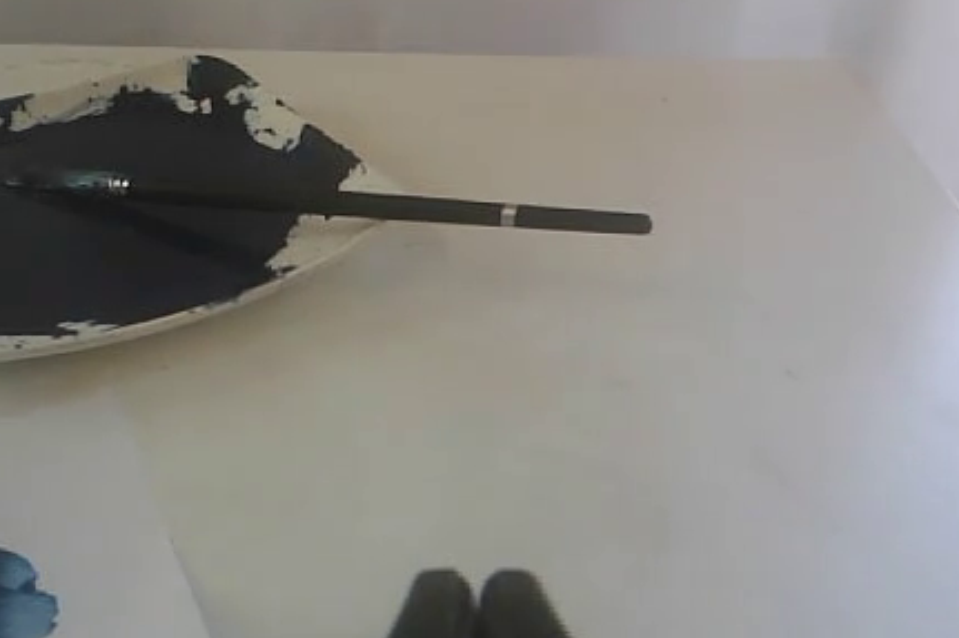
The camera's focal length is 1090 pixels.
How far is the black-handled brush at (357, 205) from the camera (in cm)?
53.2
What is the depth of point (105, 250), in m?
0.493
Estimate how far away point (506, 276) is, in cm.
49.7
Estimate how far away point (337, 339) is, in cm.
45.2
